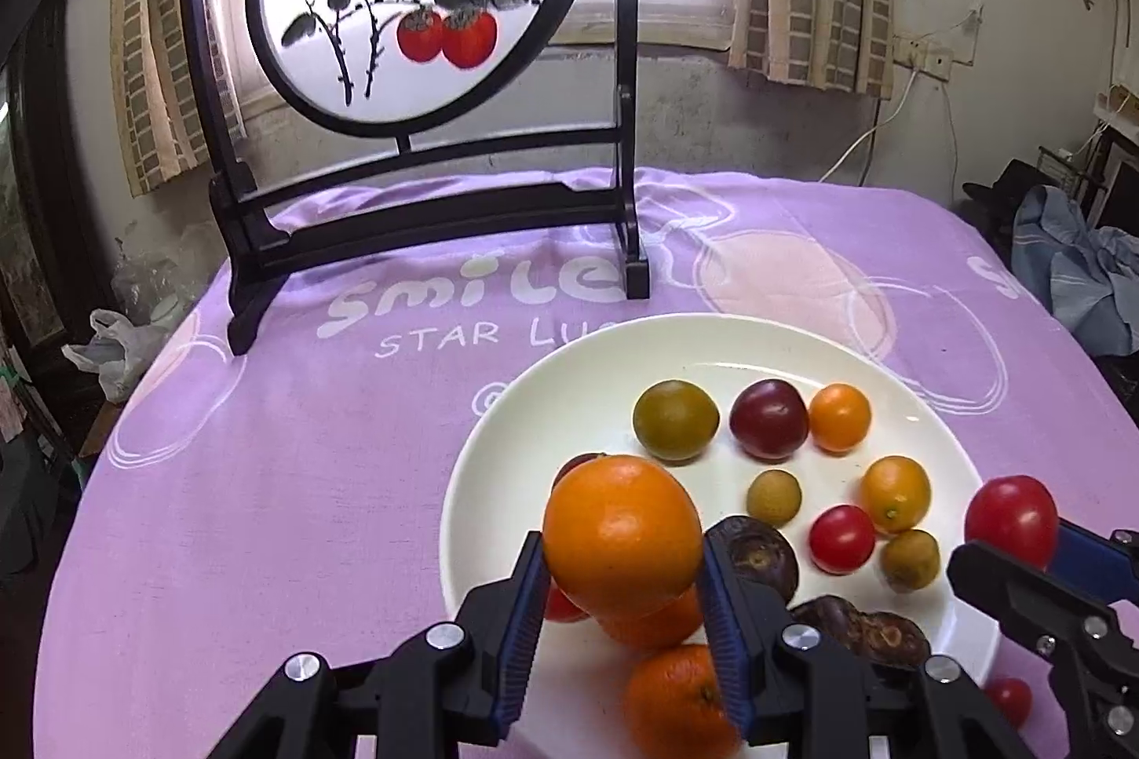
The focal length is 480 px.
1. how wide would u say the small round orange citrus fruit seen at (621, 532) is
(in millimetres) Reply in plain English.
The width across the small round orange citrus fruit seen at (621, 532) works out to 35 mm.
2. closest to cam between the white plate seen at (573, 401) and the small round orange citrus fruit seen at (621, 532)? Reply in plain English.
For the white plate seen at (573, 401) versus the small round orange citrus fruit seen at (621, 532), closer to the camera is the small round orange citrus fruit.
3. Depth to the red tomato seen at (1009, 514), please. (in millimetres) Reply in plain English.
The camera is separated from the red tomato seen at (1009, 514) by 96 mm.
